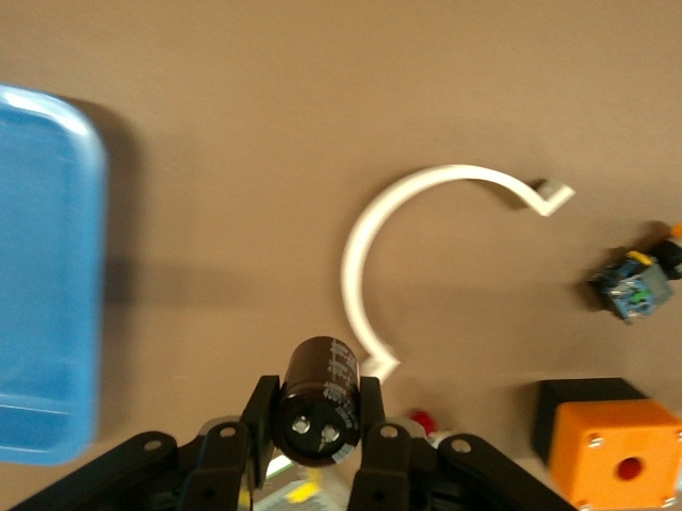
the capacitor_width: 1 inch
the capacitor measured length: 2 inches
